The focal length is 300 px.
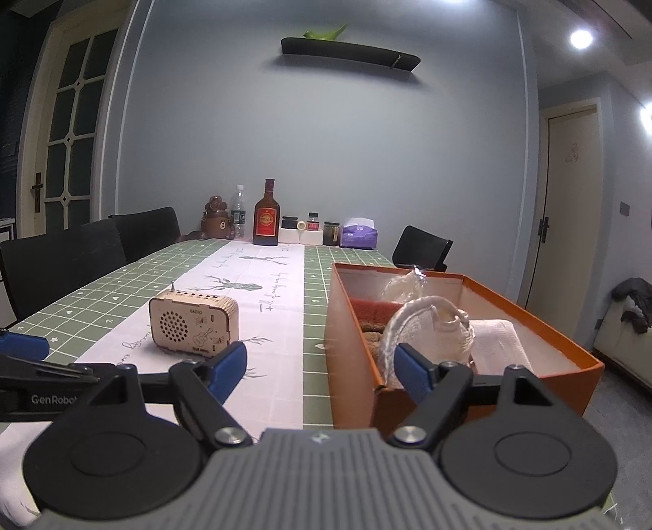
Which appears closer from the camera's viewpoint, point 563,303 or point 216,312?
point 216,312

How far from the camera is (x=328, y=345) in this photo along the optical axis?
0.384 m

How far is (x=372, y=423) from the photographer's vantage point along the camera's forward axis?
0.510ft

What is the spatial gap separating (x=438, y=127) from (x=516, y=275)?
2.888 feet

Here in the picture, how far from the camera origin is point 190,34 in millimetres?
1031

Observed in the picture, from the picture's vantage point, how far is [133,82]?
107.3 cm

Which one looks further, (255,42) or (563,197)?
(563,197)

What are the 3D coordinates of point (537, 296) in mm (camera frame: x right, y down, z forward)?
(2021, 205, 2343)

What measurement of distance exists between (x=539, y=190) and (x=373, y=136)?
212.1 centimetres

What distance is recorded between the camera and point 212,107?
45.15 inches

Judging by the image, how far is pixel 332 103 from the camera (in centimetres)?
117.9

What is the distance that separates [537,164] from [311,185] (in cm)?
122.8

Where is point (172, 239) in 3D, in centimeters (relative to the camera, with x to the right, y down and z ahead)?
(-56.7, -13.2, 106.9)

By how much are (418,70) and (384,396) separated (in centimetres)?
148.5

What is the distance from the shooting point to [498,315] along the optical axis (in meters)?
0.348

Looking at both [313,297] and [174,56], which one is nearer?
[313,297]

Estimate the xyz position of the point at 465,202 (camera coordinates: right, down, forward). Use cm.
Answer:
(68.6, -34.2, 132.0)

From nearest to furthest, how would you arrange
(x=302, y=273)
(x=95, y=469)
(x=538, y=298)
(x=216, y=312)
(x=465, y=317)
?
(x=95, y=469) → (x=465, y=317) → (x=216, y=312) → (x=302, y=273) → (x=538, y=298)

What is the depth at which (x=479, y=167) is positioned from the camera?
4.194 feet

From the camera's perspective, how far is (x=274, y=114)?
1.176 metres

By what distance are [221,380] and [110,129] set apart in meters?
1.622

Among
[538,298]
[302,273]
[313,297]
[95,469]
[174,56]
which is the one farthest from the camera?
[538,298]

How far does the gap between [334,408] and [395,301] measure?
164 millimetres
